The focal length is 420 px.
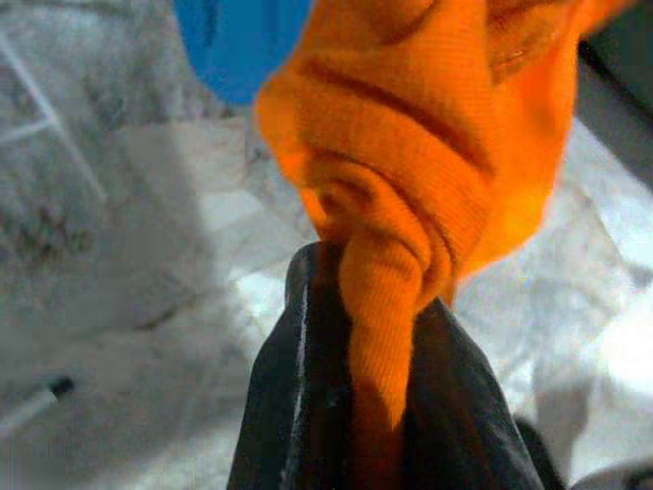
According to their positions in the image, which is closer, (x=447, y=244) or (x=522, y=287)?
(x=447, y=244)

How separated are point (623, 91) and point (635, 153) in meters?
0.14

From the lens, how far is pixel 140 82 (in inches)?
39.96

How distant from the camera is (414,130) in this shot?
0.188ft

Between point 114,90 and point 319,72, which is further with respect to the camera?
point 114,90

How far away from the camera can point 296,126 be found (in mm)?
63

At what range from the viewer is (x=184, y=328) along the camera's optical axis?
0.78 meters

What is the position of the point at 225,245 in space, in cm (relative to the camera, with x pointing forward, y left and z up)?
(84.4, 21.2, -0.2)

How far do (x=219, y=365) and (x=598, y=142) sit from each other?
0.95 meters

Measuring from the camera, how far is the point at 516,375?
29.04 inches

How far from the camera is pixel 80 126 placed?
971mm

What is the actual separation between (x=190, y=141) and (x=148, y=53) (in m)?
0.31

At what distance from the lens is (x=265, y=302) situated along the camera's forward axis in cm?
79.3

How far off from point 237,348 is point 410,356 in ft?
2.45

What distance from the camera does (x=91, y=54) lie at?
1.05 metres

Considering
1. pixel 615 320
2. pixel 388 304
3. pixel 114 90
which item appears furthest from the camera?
pixel 114 90

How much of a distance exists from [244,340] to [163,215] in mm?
328

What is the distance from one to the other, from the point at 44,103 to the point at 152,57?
1.201 feet

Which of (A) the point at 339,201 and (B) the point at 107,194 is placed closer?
(A) the point at 339,201

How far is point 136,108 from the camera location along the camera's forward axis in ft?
3.23

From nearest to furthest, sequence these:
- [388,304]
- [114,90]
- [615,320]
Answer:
[388,304] < [615,320] < [114,90]

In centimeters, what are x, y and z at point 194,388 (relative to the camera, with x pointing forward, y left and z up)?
(73.6, 24.3, -25.8)

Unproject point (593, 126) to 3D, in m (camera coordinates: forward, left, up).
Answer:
(0.952, -0.615, 0.277)
